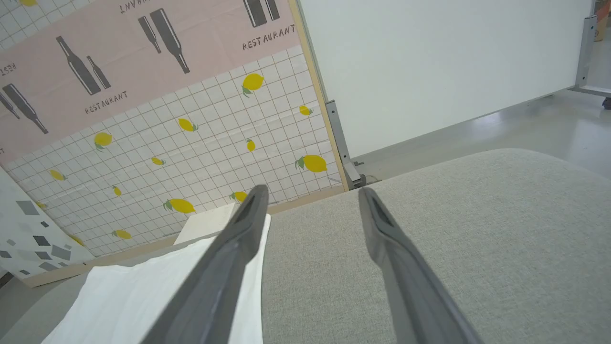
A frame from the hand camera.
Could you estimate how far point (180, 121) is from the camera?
81.9 cm or so.
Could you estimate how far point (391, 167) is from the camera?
106.4 cm or so.
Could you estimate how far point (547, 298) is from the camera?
19.9 cm or so.
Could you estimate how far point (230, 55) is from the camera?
73.3 cm or so.
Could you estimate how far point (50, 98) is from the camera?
75.0 cm or so.
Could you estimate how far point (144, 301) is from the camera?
34.7 cm or so.
